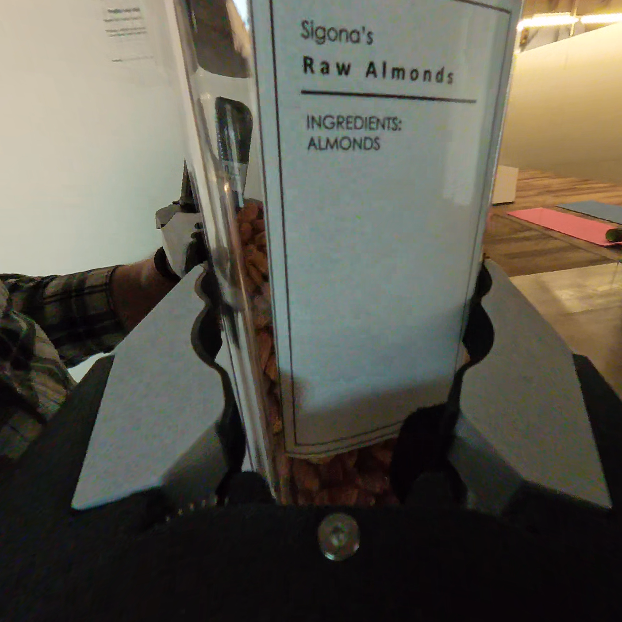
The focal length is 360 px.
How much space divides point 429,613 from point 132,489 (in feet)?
0.157

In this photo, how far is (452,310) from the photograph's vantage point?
0.109 m

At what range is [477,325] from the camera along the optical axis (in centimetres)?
10.0

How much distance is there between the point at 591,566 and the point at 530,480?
0.042 ft

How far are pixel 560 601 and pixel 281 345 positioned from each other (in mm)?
76

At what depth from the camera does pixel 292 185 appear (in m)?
0.090

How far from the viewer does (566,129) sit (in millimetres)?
3217

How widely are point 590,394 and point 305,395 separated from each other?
72 millimetres

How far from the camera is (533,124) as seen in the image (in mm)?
3658

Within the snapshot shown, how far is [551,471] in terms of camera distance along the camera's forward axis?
0.060 m

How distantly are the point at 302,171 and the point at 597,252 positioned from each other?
409.4 centimetres

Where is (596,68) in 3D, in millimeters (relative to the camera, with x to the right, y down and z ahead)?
(2527, -2158, 2787)

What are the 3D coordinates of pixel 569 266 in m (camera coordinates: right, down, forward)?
(2.273, -0.400, 2.901)

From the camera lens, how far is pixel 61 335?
15.21 inches

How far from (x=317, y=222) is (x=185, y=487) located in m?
0.066

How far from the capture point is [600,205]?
4389 millimetres

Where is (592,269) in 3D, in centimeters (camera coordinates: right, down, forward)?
(241.6, -37.1, 281.5)

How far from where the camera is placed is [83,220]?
2.818ft
